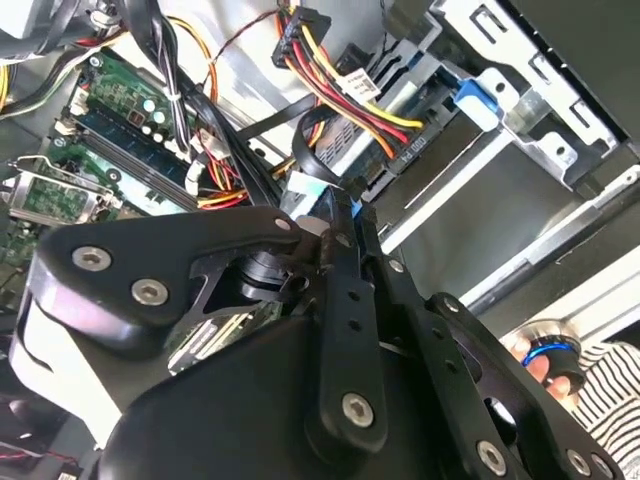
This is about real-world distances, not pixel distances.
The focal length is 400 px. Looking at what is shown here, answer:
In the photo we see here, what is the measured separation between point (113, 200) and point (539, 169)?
30.4 cm

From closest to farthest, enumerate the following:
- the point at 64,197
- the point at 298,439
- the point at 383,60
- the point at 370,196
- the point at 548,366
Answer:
the point at 298,439
the point at 370,196
the point at 383,60
the point at 64,197
the point at 548,366

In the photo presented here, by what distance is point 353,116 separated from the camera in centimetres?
14.8

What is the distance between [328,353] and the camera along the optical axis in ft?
0.23

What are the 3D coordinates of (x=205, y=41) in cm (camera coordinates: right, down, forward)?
(-7.8, -13.6, 27.3)

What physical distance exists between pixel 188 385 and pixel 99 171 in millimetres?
301

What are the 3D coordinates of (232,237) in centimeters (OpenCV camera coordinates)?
(-2.1, 0.0, 9.6)

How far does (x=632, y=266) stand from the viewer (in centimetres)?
36.9

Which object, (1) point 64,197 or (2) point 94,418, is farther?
(1) point 64,197

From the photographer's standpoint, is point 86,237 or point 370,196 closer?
point 86,237

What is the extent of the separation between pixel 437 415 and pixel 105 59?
29.8cm

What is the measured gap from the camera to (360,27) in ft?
0.88

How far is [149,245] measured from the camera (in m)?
0.08

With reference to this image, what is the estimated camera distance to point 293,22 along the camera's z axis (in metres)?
0.15

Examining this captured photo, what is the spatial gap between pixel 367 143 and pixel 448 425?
0.379ft

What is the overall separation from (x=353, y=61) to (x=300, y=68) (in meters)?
0.10

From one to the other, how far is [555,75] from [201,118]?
19.2cm

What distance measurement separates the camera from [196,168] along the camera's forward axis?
241mm

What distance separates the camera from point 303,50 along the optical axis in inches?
5.92

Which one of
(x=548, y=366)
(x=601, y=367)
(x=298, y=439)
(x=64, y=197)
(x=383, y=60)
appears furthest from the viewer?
(x=601, y=367)

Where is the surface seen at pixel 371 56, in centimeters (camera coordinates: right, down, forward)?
(3.3, -11.2, 24.4)

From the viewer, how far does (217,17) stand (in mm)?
265

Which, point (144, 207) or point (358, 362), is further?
point (144, 207)
